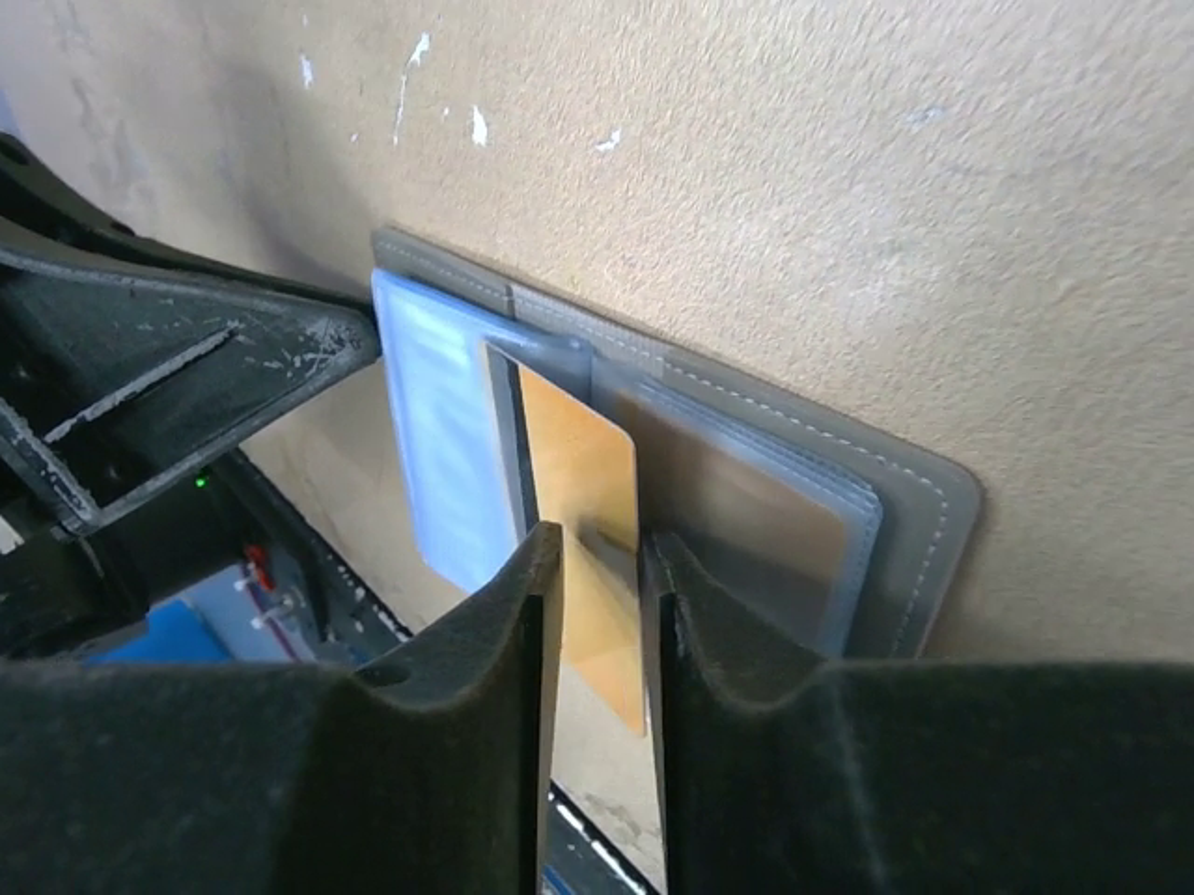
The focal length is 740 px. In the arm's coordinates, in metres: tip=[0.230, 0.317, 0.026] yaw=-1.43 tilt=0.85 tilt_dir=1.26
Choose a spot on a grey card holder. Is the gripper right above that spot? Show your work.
Grey card holder: pixel (930, 498)
Going straight down, the gripper lands at: (614, 528)
Error right in the image: about 0.055 m
Error up in the image: about 0.029 m
Image right, in the arm's axes = (cos(yaw), sin(yaw)) = (cos(-1.43), sin(-1.43)) = (0.140, -0.990)
Image up, in the arm's axes = (-sin(yaw), cos(yaw)) = (0.990, 0.140)
Move = error right * image right + error up * image up = 0.055 * (0.140, -0.990) + 0.029 * (0.990, 0.140) = (0.036, -0.050) m
Goal = tip + move = (0.230, 0.317) + (0.036, -0.050) = (0.266, 0.267) m
Length of the move = sqrt(0.036^2 + (-0.050)^2) = 0.062 m
Lined up (within 0.02 m)? 0.062 >= 0.02, so no
